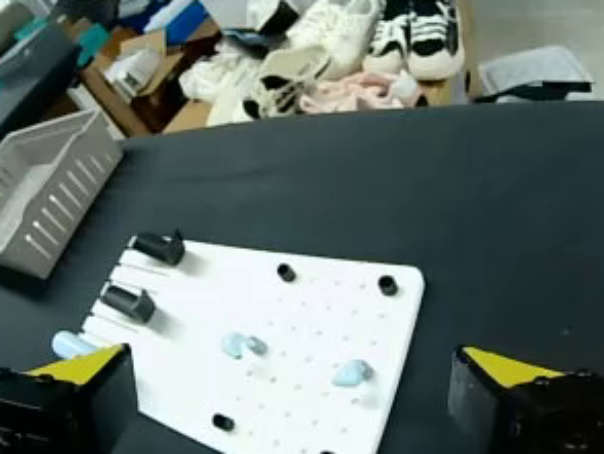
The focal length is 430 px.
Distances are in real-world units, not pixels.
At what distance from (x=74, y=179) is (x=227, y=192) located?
0.231 metres

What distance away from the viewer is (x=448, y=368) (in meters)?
0.245

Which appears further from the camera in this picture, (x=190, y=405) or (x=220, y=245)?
(x=220, y=245)

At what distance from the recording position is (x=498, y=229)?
28.9 centimetres

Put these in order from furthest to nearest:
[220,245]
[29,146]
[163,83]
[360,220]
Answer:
[163,83]
[29,146]
[220,245]
[360,220]

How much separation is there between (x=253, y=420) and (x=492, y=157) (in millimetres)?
271

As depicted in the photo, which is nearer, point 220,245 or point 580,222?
point 580,222

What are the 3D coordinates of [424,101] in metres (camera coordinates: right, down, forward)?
(0.217, -0.219, 0.721)

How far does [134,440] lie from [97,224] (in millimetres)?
292

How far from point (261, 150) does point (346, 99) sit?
1.067 ft

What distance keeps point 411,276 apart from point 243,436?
6.17 inches

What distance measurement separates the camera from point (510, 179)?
0.309 meters

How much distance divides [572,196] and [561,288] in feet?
0.256

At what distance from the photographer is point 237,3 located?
1132mm

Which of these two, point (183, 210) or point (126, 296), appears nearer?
point (126, 296)

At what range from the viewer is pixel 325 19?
0.917m

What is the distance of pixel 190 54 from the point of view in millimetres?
1898

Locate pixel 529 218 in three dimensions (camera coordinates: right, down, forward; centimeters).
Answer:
(16.4, -0.3, 28.3)

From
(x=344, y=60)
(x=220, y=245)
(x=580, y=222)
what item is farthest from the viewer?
(x=344, y=60)

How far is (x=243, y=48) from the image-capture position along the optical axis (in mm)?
1019

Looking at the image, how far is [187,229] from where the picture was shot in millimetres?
422

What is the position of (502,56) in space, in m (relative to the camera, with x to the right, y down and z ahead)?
(0.836, -0.692, 1.558)

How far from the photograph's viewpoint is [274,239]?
36.8 cm
